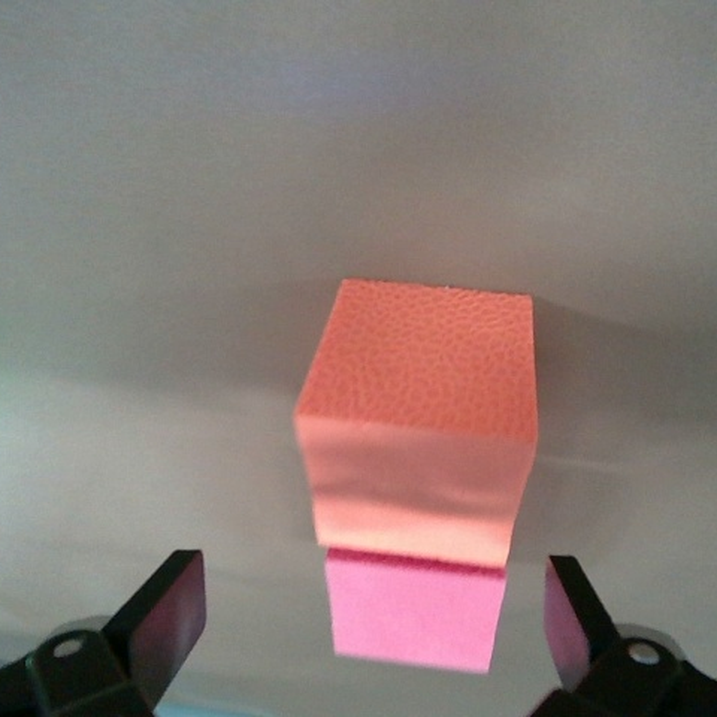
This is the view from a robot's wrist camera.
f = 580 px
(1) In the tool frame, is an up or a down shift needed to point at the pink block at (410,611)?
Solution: down
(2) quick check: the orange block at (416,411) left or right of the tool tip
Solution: right
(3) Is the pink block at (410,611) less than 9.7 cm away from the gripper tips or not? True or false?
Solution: true
